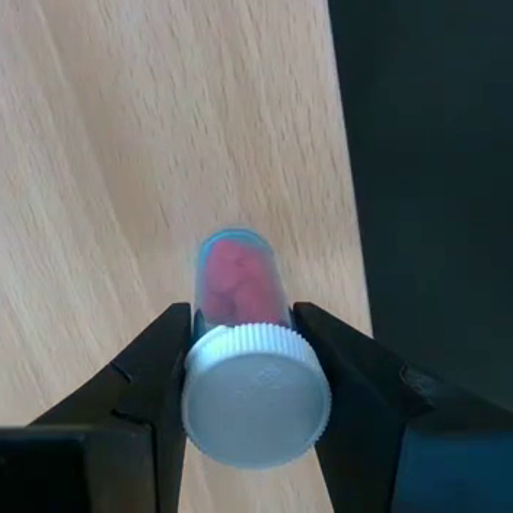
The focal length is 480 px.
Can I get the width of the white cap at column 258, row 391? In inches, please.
Around 1.0 in across.

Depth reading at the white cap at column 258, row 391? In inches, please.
The white cap at column 258, row 391 sits about 3.1 in away.

